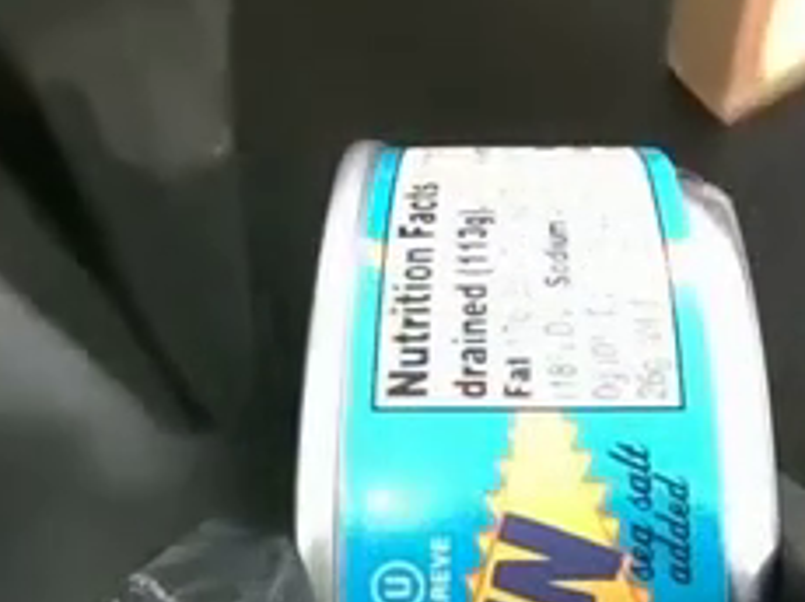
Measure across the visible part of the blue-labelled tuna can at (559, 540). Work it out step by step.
Physical size ≈ 3.4 cm
Opposite edges: (299, 540), (775, 540)
Apparent size = 775 - 299 = 476 px
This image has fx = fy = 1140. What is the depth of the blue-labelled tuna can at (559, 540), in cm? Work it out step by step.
Distance from the camera = focal length × physical size / apparent size = 1140 × 3.4 / 476 = 8.1 cm
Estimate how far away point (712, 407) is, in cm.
8.0
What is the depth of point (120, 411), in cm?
22.5
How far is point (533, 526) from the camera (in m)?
0.076
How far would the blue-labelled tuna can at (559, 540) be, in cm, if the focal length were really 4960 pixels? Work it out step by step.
Distance from the camera = focal length × physical size / apparent size = 4960 × 3.4 / 476 = 35.4 cm
